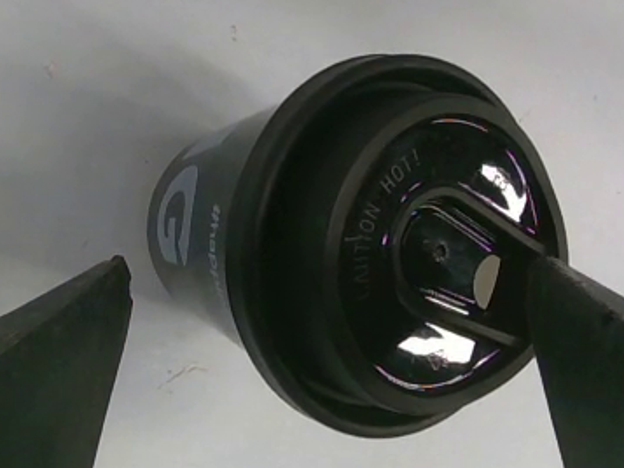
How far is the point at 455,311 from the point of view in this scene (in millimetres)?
151

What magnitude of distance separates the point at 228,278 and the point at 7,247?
9.4 cm

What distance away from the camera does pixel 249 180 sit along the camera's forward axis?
13.7 centimetres

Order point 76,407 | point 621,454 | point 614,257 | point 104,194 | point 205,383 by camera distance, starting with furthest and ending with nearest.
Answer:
point 614,257, point 205,383, point 104,194, point 76,407, point 621,454

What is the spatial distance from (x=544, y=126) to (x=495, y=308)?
205 millimetres

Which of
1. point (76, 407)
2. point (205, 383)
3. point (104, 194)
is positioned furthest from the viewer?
point (205, 383)

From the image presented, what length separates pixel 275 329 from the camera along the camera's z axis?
14.0cm

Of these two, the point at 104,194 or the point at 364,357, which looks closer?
the point at 364,357

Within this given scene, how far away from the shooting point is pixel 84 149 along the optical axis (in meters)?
0.212

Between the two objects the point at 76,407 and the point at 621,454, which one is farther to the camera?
the point at 76,407

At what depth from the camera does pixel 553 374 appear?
5.18 inches

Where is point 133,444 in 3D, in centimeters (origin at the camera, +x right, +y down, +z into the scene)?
(-5.7, 6.8, 22.5)

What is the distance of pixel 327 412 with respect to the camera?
0.149 metres

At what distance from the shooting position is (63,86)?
0.681 ft

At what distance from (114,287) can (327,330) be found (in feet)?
0.147

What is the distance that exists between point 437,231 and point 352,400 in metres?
0.041

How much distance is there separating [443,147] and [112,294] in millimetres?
76

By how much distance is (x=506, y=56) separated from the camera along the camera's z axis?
319mm

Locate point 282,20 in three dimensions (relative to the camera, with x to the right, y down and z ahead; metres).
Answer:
(-0.011, -0.079, 0.249)

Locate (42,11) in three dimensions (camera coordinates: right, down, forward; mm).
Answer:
(-81, -67, 203)

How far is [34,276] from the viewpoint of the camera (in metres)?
0.206

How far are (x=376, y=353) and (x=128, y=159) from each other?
117mm

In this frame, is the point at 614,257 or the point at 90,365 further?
the point at 614,257
